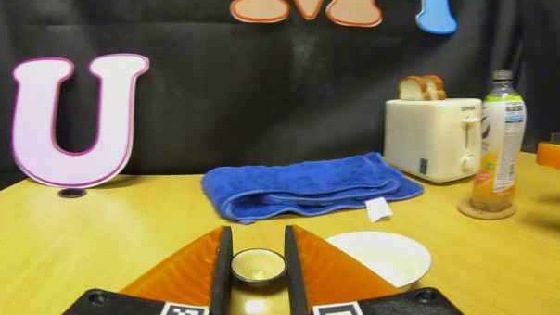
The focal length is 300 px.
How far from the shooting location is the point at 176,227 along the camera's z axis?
1.219 feet

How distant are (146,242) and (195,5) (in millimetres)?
503

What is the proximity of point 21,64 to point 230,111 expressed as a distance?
0.515 meters

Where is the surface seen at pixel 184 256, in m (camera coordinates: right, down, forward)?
(-0.038, 0.048, 0.114)

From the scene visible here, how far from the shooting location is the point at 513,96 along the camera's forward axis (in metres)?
0.293

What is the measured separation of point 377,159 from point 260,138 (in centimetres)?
26.9

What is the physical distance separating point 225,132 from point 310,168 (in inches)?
8.32

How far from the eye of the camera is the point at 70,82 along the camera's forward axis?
1.661ft

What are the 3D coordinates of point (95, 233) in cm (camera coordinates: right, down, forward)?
(-22.9, 12.5, 31.8)

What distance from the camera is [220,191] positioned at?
44.3cm

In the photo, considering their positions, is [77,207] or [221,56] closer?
[77,207]

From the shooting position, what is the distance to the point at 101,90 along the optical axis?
0.525m

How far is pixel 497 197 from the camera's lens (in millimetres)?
328

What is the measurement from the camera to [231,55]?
22.26 inches

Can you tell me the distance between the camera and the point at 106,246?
0.293 meters

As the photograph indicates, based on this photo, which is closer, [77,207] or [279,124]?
[77,207]

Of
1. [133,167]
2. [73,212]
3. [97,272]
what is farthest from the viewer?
[133,167]

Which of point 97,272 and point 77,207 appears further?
point 77,207

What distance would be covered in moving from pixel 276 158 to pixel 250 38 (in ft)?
1.009

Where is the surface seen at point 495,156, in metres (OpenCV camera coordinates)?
(0.288, 0.016, 0.324)

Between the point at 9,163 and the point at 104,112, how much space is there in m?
0.296

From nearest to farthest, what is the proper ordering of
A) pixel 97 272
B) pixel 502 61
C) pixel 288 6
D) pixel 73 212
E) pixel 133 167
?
pixel 97 272
pixel 73 212
pixel 288 6
pixel 133 167
pixel 502 61

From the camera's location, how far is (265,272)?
12.0cm
